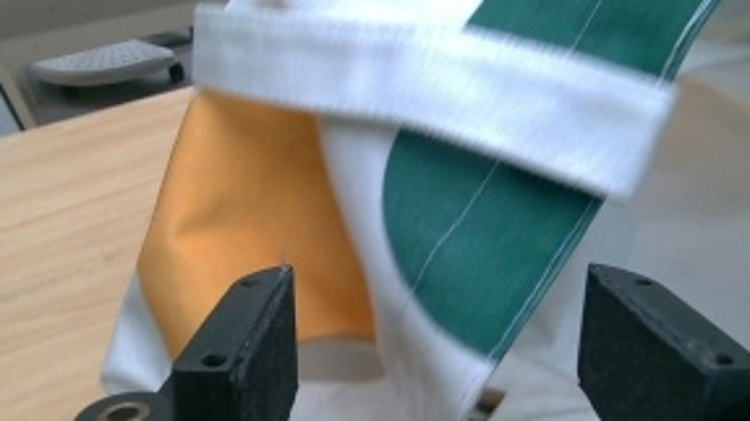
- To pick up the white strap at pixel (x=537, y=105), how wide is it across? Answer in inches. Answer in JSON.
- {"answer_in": 0.9}
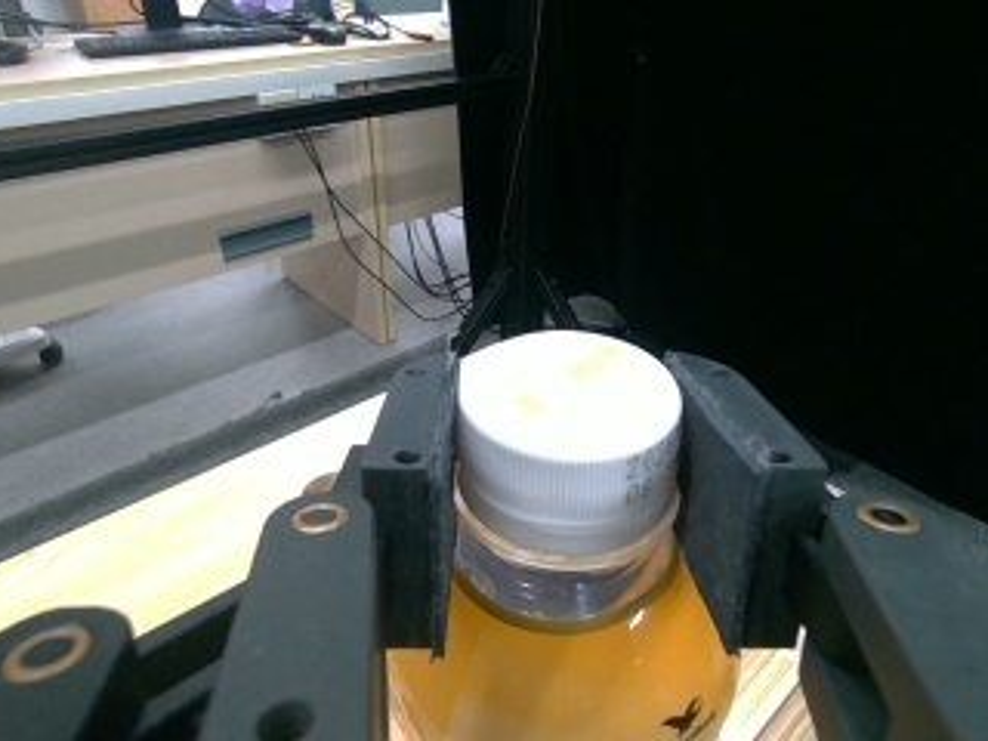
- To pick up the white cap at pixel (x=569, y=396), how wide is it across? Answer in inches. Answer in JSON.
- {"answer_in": 1.1}
